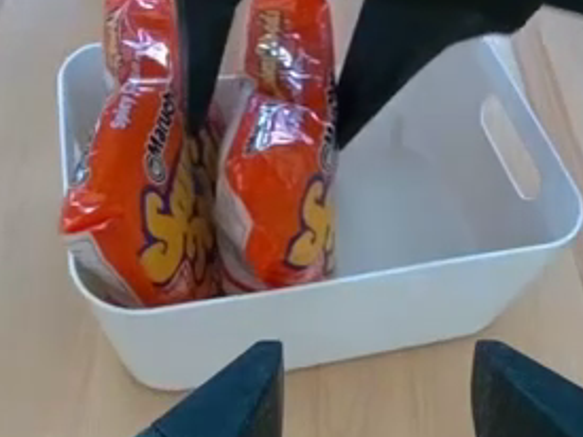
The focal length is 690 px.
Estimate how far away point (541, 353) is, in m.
0.328
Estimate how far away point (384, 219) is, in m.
0.365
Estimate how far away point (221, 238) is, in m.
0.249
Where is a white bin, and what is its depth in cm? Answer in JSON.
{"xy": [454, 238], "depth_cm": 36.2}
